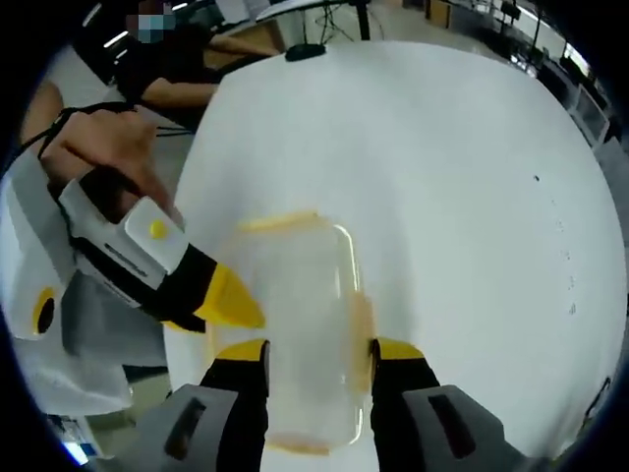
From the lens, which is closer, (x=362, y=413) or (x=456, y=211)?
(x=362, y=413)

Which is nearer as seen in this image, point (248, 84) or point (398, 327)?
point (398, 327)

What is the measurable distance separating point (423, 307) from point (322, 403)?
13.9cm

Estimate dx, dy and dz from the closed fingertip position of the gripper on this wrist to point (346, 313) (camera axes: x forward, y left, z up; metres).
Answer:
(0.060, -0.016, -0.012)

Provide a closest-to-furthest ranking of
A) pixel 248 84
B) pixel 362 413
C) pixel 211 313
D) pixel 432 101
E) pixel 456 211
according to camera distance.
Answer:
pixel 211 313
pixel 362 413
pixel 456 211
pixel 432 101
pixel 248 84

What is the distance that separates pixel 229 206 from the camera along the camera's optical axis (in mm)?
251

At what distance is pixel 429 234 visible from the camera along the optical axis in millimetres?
192

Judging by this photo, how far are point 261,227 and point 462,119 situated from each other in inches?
13.42

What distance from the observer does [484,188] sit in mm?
192

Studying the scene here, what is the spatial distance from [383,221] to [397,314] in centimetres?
9.3

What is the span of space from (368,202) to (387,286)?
9.1 centimetres

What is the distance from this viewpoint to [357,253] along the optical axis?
0.202 metres

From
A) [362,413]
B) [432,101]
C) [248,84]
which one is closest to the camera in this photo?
[362,413]

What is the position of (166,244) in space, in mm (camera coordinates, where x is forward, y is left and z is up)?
(63, 57, -1)

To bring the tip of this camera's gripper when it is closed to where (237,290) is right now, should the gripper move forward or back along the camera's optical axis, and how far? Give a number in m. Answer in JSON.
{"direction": "back", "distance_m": 0.038}

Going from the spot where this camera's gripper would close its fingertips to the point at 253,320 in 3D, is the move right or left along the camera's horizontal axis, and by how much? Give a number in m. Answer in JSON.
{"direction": "left", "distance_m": 0.046}

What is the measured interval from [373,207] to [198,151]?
0.321 metres

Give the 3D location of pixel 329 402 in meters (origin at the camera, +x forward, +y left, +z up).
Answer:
(0.163, -0.012, -0.160)

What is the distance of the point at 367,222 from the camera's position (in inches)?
8.24

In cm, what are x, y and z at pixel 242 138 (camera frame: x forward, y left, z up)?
(28.9, 12.1, 16.7)

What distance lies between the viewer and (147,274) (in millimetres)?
64

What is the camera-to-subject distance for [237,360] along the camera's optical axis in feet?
0.248

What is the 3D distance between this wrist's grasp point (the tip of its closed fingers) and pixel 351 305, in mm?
65

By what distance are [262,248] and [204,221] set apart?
4.09 inches

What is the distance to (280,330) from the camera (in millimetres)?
194

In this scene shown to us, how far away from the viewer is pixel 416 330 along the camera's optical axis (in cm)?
16.9
